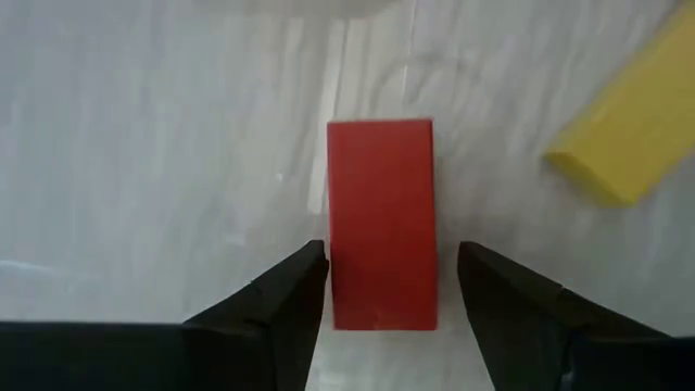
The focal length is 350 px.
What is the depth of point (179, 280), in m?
0.122
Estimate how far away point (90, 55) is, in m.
0.123
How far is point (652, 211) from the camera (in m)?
0.106
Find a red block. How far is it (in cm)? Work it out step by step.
Location: (381, 221)
Edges: (379, 120), (386, 329)
Size in pixels = √((386 − 379)² + (329 − 120)²) = 209 px
Physical size ≈ 5.8 cm
Depth = focal length × physical size / size in pixels = 350 × 5.8 / 209 = 9.7 cm
